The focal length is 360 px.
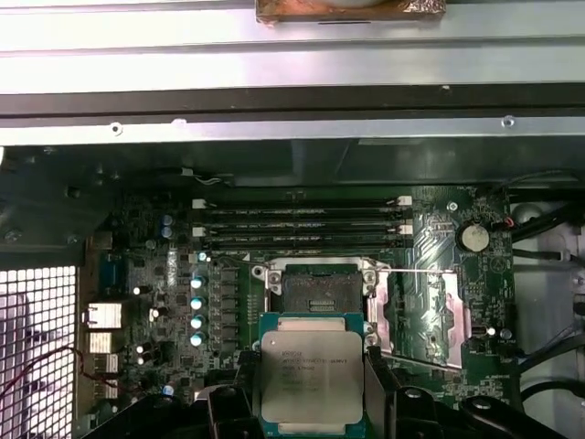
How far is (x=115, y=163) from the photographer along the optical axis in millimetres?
202

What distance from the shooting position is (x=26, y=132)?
128mm

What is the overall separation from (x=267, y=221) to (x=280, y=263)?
33 millimetres

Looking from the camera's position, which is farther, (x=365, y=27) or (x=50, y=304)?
(x=365, y=27)

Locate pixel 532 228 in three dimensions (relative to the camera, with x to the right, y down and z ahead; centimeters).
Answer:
(18.7, 0.4, 27.7)

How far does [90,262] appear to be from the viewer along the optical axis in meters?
0.251

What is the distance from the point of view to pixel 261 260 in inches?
10.70

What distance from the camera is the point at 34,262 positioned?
0.654ft

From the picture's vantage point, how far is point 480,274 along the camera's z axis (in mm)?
268

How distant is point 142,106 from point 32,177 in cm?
7.0

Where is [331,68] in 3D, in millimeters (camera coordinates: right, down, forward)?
(34, -129, 300)

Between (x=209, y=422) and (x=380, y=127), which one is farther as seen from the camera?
(x=380, y=127)

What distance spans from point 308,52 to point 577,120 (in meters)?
0.224

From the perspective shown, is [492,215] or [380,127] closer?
[380,127]

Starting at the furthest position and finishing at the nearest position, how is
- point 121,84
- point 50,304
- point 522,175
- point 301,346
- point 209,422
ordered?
point 121,84 → point 522,175 → point 50,304 → point 301,346 → point 209,422

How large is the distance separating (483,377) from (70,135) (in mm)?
295

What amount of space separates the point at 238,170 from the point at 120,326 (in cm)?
13.3

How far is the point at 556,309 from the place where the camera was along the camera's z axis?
27.9 cm

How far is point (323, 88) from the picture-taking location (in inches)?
4.96

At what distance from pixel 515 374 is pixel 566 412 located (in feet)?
0.220

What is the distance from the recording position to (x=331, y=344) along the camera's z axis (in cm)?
15.2

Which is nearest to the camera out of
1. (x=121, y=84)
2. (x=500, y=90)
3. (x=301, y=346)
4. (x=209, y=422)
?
(x=209, y=422)

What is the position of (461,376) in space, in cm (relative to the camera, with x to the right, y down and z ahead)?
(12.5, 11.2, 26.3)
